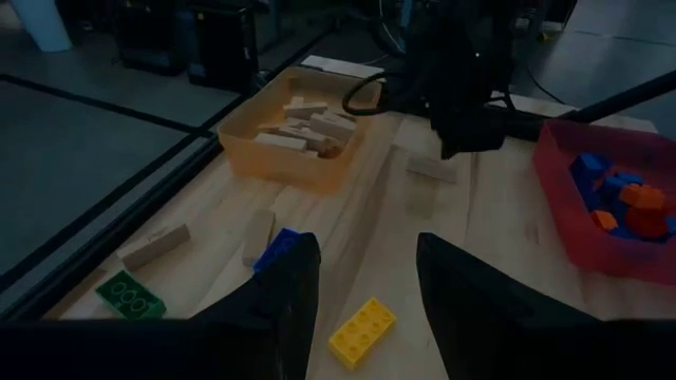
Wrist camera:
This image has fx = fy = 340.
Operator: Answer true or false: the green block at (x=123, y=293) is to the right of the small yellow plastic brick at (x=355, y=338).
Robot: false
Operator: As the wrist camera sees it, which direction, right or left, brings the gripper toward contact with the green block at (x=123, y=293)?
Robot: left
